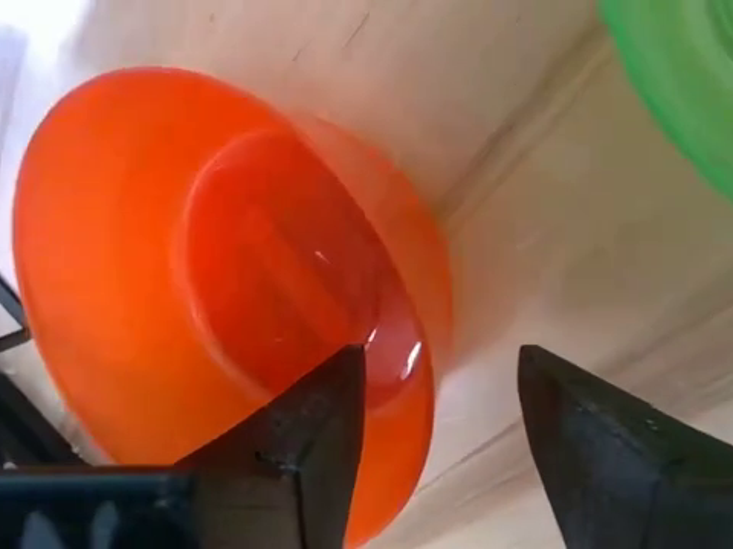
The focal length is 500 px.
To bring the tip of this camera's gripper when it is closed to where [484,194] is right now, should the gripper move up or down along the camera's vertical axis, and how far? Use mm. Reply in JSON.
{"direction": "up", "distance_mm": 44}

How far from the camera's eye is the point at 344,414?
0.268 ft

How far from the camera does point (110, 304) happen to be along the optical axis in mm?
159

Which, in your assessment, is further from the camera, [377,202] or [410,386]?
[410,386]

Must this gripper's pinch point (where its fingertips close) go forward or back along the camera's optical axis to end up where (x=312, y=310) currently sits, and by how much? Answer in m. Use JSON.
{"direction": "forward", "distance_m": 0.043}

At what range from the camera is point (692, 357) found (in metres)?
0.137

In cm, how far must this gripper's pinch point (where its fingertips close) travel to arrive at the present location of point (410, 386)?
3.3

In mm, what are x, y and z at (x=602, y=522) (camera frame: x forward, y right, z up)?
(69, 34, -36)

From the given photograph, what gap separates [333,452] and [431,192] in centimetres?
9.8

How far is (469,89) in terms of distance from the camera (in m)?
0.142

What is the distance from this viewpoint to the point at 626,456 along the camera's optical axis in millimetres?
62

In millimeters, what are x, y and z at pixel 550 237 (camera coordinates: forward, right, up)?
(144, 55, 11)

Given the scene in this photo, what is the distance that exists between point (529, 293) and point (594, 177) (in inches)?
1.56

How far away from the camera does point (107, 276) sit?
6.20 inches

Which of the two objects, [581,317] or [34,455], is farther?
[34,455]

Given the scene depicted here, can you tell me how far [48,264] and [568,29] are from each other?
0.158 metres

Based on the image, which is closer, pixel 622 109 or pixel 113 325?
pixel 622 109

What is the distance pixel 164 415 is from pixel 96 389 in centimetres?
2.1

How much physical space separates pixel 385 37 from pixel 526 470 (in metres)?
0.151

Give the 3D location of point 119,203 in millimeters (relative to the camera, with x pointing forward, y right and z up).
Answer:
(150, -72, 21)

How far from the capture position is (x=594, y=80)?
12.7 cm

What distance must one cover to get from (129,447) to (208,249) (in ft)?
0.213

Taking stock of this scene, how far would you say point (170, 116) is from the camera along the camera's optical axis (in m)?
0.135

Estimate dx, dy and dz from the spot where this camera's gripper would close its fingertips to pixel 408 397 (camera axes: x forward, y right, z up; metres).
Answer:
(0.029, -0.005, -0.014)

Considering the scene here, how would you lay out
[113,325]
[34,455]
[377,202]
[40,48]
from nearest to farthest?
[377,202]
[113,325]
[40,48]
[34,455]

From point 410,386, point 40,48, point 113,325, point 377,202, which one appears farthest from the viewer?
point 40,48

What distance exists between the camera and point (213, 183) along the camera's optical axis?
0.504 ft
